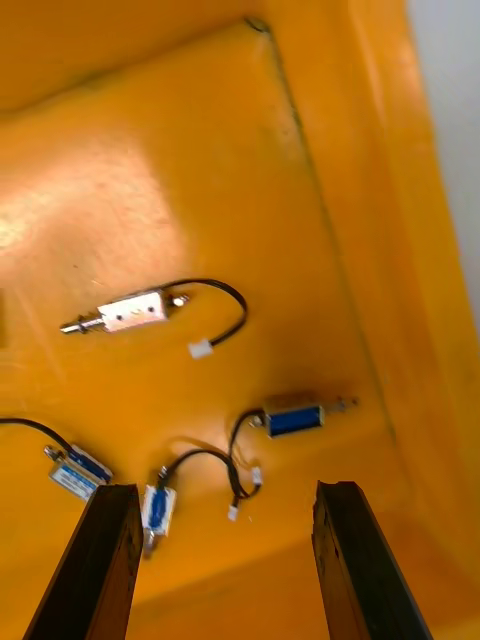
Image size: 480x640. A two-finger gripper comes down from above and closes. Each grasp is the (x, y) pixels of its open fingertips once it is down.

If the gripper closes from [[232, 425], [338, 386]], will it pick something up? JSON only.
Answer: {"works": true}

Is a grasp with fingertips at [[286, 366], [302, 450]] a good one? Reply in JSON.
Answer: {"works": true}

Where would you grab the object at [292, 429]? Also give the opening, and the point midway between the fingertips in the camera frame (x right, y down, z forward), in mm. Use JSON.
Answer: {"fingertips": [[280, 380], [288, 442]], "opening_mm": 37, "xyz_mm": [29, 54, 207]}

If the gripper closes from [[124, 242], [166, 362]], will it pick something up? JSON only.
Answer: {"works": true}

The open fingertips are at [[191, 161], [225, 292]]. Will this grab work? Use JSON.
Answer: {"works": false, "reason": "misses"}

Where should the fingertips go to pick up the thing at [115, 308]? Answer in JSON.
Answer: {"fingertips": [[136, 267], [155, 339]]}

